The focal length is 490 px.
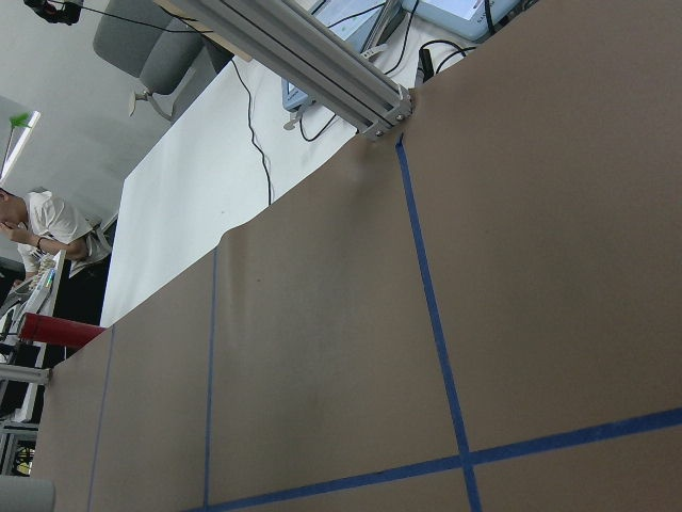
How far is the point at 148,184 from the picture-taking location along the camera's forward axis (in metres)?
1.505

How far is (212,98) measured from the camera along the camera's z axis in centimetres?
133.8

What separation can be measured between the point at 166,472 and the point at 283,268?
0.364 metres

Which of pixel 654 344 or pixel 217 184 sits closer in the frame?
pixel 654 344

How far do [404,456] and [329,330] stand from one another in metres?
0.169

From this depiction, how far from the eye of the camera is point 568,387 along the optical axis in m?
0.363

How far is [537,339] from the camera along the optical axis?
15.36 inches

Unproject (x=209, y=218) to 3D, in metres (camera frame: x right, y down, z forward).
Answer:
(-0.304, -0.083, 1.133)

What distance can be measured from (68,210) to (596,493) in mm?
2524

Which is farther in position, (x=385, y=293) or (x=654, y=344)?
(x=385, y=293)

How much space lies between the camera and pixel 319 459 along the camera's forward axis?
0.522 metres

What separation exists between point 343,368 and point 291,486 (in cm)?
14.3

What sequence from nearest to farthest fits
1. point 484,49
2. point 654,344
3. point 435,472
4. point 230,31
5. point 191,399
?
point 654,344 → point 435,472 → point 230,31 → point 484,49 → point 191,399

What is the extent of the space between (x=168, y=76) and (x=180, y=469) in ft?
7.173

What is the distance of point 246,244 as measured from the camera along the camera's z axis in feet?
2.483

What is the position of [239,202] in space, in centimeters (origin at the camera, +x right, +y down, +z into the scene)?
(-21.8, -11.1, 105.0)

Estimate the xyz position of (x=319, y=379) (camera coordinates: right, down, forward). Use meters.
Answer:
(-0.025, 0.142, 0.557)

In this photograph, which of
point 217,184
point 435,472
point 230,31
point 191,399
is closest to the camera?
point 435,472

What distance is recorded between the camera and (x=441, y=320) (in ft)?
1.509

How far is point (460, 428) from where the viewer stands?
0.415 metres

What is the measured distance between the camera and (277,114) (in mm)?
1047

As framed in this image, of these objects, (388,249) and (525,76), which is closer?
(525,76)

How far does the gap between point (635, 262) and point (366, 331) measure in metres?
0.264
